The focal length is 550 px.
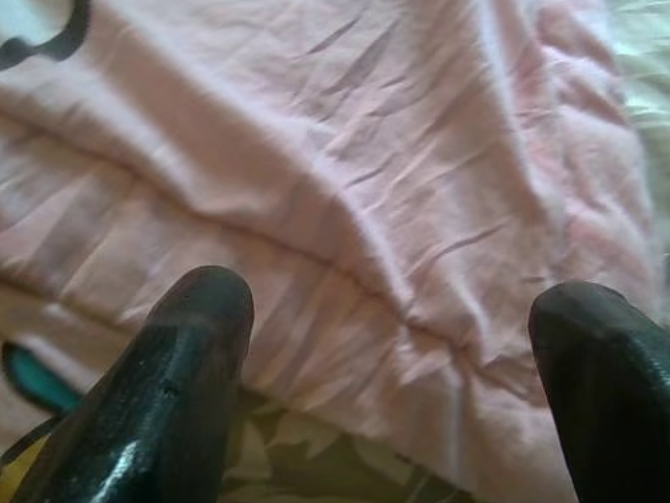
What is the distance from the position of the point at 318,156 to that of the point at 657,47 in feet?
0.649

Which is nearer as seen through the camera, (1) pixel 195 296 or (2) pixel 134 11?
(1) pixel 195 296

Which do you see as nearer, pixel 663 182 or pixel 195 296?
pixel 195 296

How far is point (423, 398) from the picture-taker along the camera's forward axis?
0.659ft

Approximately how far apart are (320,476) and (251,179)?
14.3 centimetres

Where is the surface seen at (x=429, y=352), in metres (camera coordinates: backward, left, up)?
(-0.201, -0.035, -0.038)

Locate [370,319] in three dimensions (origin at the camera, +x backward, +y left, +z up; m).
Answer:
(-0.202, -0.013, -0.026)

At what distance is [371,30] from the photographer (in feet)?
0.785

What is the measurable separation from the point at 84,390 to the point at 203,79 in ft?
0.394

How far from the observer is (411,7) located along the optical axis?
9.53 inches

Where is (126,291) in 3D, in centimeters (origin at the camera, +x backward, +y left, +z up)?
(-18.5, 7.2, -1.4)

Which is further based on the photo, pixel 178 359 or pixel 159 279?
pixel 159 279

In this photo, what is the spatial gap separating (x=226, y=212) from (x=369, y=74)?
9.0 cm

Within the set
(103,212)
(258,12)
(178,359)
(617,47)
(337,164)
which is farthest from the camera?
(617,47)

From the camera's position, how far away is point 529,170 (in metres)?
0.213

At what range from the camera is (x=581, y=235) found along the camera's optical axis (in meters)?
0.209

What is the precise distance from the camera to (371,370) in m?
0.203

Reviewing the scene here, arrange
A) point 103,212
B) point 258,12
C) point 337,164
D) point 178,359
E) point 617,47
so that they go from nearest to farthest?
point 178,359
point 103,212
point 337,164
point 258,12
point 617,47

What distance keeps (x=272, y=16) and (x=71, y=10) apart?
0.260ft

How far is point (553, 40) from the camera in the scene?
0.857ft

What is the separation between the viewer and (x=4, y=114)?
0.599ft

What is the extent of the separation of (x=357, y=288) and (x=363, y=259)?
1.1cm

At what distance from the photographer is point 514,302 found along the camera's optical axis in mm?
202
